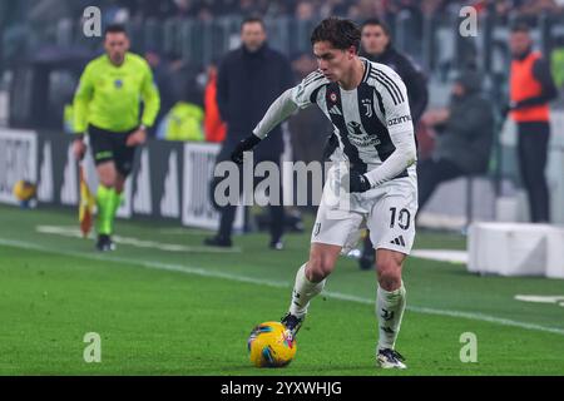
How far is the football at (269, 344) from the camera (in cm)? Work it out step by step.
Edge pixels: (247, 344), (296, 344)
Actual size ≈ 28.4 cm
Size in the image = 296 - 247 = 49 px
Focal length ≈ 1940 px
Distance from the camera = focal length * actual size / size in the image = 1940 * 28.4 / 49 = 1124.4 cm
